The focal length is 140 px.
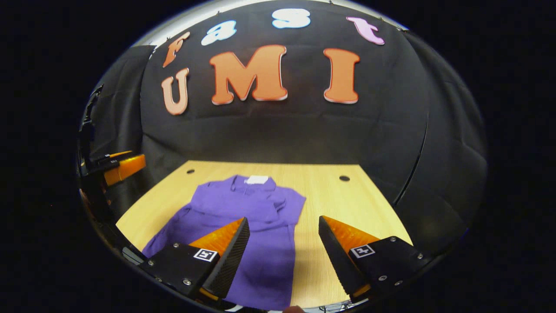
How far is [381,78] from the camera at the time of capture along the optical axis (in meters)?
0.391

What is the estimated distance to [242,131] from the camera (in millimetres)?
656

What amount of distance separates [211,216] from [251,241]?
15.7 cm

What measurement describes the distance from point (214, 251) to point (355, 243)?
0.105 m

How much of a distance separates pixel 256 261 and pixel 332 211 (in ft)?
0.971

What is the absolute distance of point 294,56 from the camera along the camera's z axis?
1.331 feet

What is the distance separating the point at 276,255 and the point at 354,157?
0.658m

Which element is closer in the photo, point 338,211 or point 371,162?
point 338,211

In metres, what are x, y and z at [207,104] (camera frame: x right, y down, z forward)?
(-0.348, -0.315, 0.567)

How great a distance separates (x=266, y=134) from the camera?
0.655m

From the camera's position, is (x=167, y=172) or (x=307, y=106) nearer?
(x=307, y=106)

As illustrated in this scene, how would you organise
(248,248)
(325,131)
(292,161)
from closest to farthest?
(248,248), (325,131), (292,161)

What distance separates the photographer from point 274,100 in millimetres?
541

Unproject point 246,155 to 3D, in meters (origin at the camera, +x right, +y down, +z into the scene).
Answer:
(-0.177, -0.034, 0.754)

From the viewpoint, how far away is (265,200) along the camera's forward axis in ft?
1.541

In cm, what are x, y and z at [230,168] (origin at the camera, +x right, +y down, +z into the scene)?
(-27.5, 4.5, 74.7)

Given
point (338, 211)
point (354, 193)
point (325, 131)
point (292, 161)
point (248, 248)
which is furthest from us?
point (292, 161)

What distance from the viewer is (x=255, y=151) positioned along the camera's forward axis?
72.8 centimetres

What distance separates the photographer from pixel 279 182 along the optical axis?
603mm

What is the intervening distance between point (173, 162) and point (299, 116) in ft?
3.081

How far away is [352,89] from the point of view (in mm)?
459

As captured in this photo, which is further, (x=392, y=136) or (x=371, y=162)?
(x=371, y=162)

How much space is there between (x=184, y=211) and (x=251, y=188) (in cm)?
28.8
